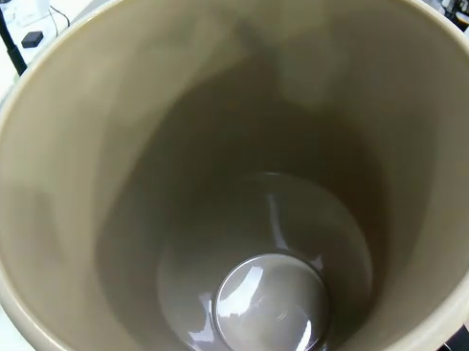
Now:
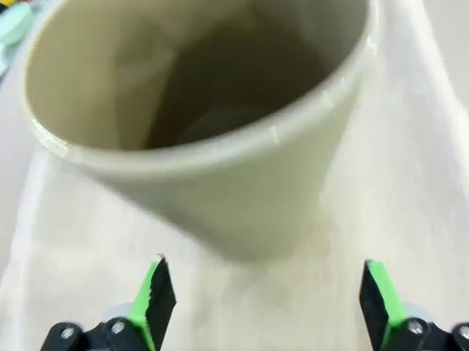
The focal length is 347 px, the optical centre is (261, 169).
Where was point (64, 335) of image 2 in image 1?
on the gripper
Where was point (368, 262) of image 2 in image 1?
out of view
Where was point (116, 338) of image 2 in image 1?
on the gripper
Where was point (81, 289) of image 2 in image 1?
out of view
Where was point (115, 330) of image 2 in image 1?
out of view
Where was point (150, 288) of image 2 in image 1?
out of view
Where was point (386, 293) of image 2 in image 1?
out of view
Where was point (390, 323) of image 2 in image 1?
out of view
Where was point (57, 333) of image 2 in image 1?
on the gripper
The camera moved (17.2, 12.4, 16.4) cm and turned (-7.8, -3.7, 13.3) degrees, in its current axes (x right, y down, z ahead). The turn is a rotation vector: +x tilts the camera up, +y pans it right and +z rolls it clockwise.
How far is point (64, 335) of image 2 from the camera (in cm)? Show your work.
Match in image 1: it moves with the camera, so can't triangulate
Depth by eye ≈ 8.2 cm
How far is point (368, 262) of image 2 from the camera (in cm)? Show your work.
Match in image 1: out of view, so can't triangulate
Depth by eye ≈ 12.4 cm
